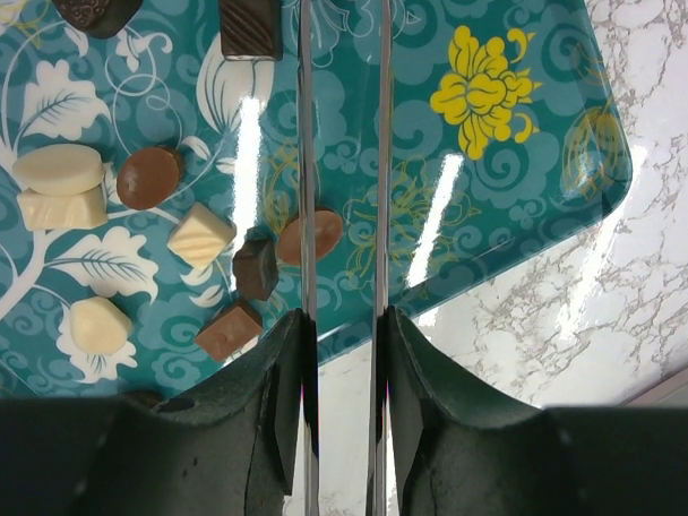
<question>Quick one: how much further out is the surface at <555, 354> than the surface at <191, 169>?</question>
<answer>5.9 cm</answer>
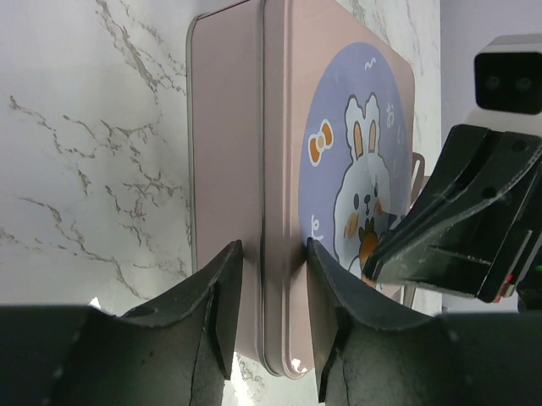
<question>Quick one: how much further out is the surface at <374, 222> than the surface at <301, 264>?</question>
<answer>6.9 cm</answer>
